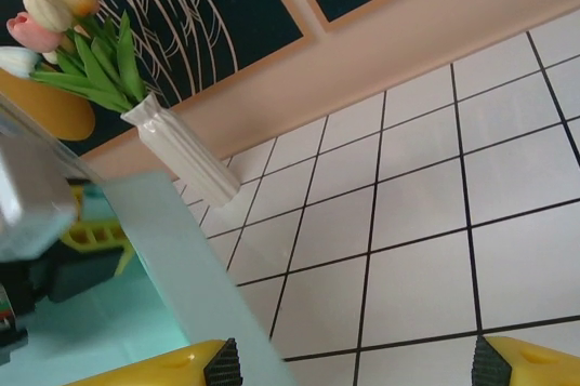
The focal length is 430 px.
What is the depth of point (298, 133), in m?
0.677
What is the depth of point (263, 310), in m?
0.440
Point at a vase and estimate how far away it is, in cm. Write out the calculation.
Pixel: (165, 133)
Opposite edges: (137, 106), (231, 199)
Span in the image = √((231 - 137)² + (199 - 106)²) = 132 px
Actual span ≈ 17.9 cm
Distance from the camera = focal length · actual span / span in the image = 430 · 17.9 / 132 = 58.3 cm
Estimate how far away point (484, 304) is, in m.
0.320
